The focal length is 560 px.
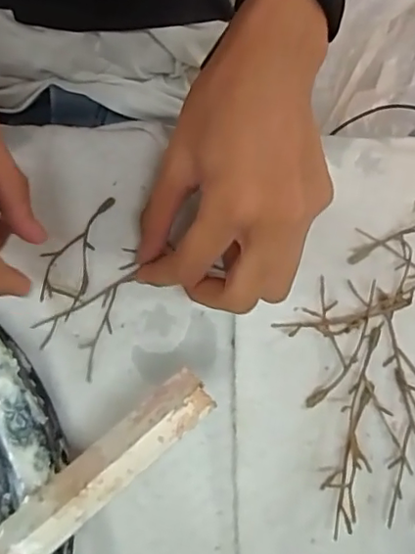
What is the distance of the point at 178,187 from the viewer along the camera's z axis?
29.5 cm

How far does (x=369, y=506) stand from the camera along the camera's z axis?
34.6cm

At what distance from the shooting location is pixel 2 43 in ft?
1.250

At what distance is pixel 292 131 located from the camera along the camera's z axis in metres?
0.277

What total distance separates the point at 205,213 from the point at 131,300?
0.093 meters

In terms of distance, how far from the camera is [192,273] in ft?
0.932

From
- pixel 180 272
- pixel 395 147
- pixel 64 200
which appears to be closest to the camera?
pixel 180 272

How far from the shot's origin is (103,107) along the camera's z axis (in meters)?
0.427

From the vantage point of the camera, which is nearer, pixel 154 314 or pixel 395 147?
pixel 154 314

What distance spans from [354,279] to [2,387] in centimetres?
21.8

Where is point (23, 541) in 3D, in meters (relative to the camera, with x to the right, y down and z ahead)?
(-0.078, 0.110, 0.244)

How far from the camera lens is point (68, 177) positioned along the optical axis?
33.7cm

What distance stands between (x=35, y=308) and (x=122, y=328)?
5.2 centimetres

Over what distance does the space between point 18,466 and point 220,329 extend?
0.443 ft

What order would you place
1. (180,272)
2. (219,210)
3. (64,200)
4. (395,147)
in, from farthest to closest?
(395,147) > (64,200) > (180,272) > (219,210)

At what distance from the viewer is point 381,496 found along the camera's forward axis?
1.147 ft

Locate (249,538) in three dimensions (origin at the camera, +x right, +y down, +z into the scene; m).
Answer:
(0.021, 0.141, 0.331)

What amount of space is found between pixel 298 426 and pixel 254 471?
35 mm

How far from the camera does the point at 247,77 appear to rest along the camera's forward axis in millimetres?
268

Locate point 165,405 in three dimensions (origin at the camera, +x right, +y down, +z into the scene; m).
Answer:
(-0.019, 0.056, 0.259)

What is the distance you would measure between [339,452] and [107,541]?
0.452 feet

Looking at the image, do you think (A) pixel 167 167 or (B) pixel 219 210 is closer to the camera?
(B) pixel 219 210

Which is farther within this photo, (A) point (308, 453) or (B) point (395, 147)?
(B) point (395, 147)
